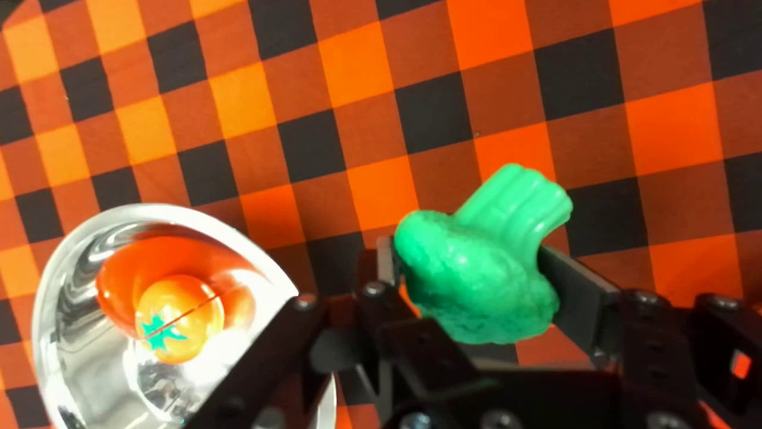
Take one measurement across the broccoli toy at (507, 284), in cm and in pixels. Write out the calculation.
True size ≈ 4.8 cm
Endpoints: (466, 201), (533, 335)
Size in pixels = √((533 − 466)² + (335 − 201)²) = 150 px
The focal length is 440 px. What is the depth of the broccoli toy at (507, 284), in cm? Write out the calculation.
Distance from the camera = focal length × true size / size in pixels = 440 × 4.8 / 150 = 14.1 cm
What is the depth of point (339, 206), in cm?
28.5
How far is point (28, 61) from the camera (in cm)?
32.6
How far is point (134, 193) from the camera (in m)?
0.323
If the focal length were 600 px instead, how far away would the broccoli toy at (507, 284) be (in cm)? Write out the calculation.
Distance from the camera = focal length × true size / size in pixels = 600 × 4.8 / 150 = 19.2 cm
